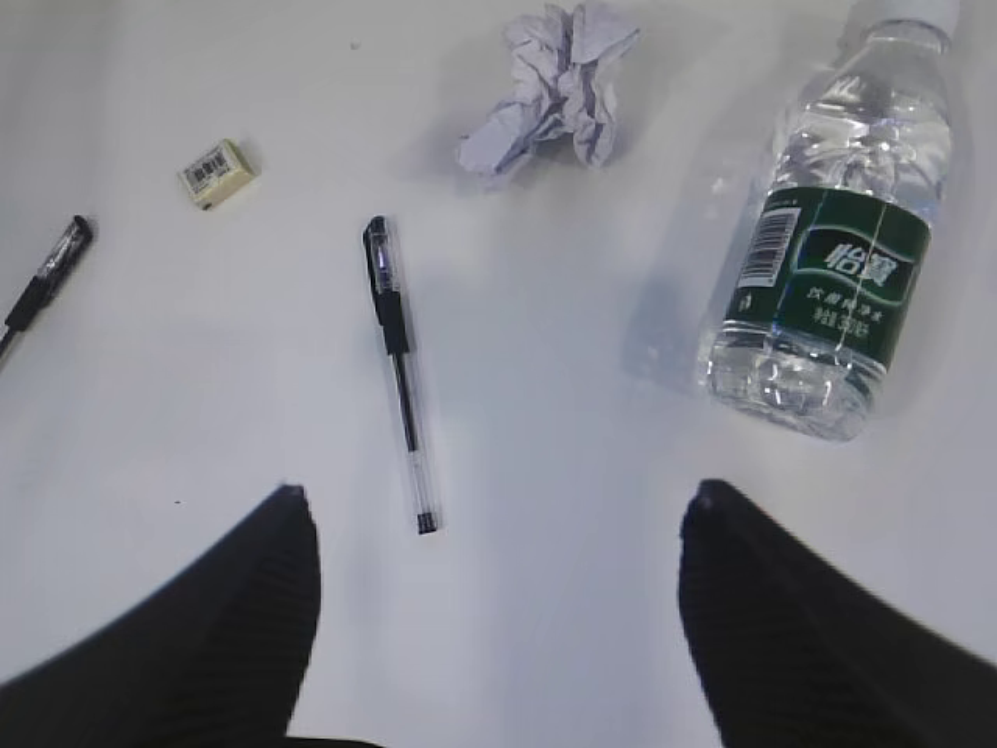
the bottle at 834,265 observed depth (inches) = 10.6
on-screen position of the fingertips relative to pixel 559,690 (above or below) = above
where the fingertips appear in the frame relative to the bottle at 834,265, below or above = below
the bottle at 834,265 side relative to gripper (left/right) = right
